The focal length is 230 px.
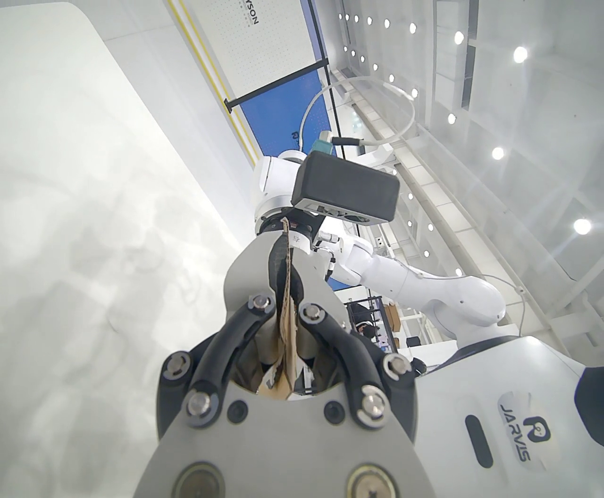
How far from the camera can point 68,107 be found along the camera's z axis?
0.808ft

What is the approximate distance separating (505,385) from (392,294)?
0.240 meters

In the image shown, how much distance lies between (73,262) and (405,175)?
637.3 centimetres

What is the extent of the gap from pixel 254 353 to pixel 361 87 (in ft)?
24.929

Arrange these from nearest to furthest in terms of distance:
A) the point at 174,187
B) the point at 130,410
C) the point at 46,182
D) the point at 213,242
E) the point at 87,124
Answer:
the point at 46,182
the point at 130,410
the point at 87,124
the point at 174,187
the point at 213,242

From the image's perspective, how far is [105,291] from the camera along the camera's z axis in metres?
0.250

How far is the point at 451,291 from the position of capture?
0.463 meters

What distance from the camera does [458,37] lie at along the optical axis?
10.645 ft

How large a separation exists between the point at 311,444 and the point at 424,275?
0.535m

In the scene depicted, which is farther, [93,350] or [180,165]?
[180,165]

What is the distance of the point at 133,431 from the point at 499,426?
0.477 meters

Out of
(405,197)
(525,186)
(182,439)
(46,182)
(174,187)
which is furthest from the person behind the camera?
(405,197)

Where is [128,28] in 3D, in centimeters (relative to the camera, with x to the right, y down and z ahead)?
(-98.5, -138.1, 124.6)

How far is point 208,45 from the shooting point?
2.115 meters

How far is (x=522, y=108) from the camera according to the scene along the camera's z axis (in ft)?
9.282

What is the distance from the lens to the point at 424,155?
200.61 inches

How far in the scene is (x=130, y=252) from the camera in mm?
295

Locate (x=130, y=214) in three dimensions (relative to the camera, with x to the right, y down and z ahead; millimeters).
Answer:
(-221, -53, 307)

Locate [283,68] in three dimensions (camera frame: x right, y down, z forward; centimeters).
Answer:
(-5.5, -190.1, 225.0)

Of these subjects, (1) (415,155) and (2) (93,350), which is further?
(1) (415,155)

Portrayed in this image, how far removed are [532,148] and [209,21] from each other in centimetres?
433.2

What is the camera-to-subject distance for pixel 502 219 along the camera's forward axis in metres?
3.777
